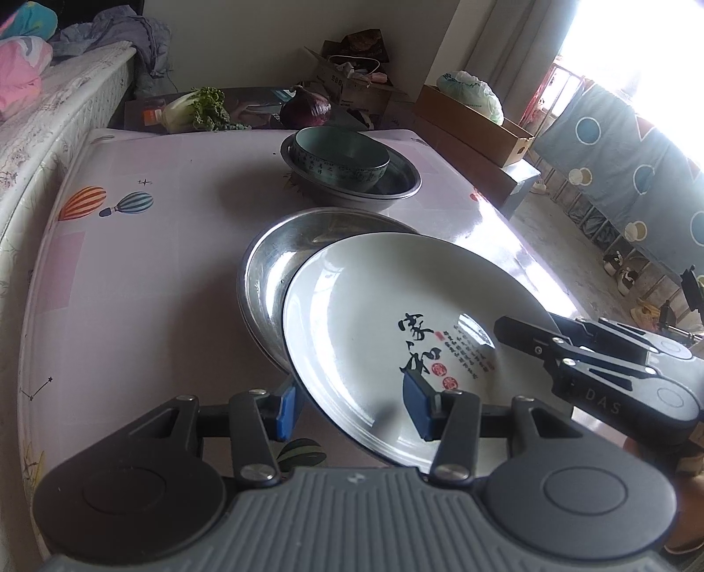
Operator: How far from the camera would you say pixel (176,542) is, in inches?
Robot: Looks like 1.5 inches.
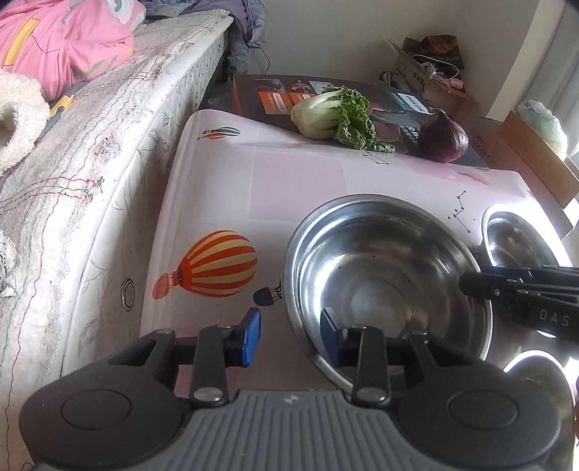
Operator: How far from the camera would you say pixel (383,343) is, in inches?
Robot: Looks like 3.3 inches.
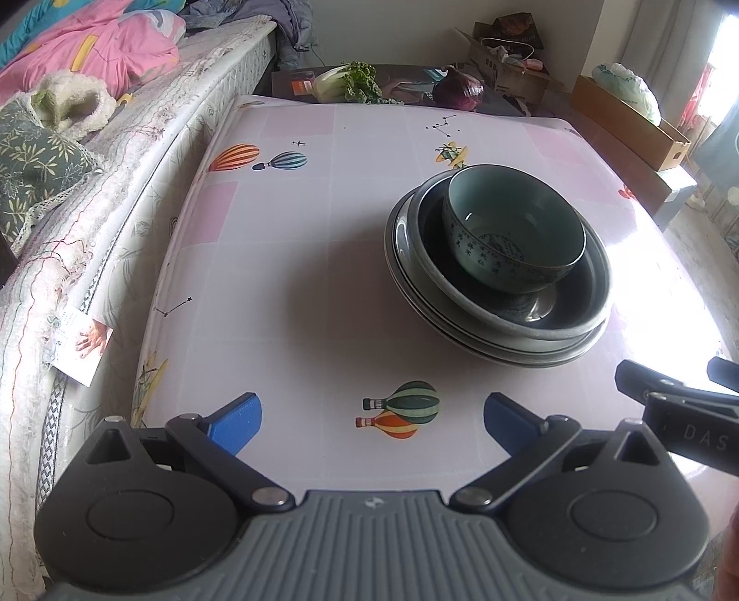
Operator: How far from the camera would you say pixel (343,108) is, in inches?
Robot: Looks like 18.3 inches.
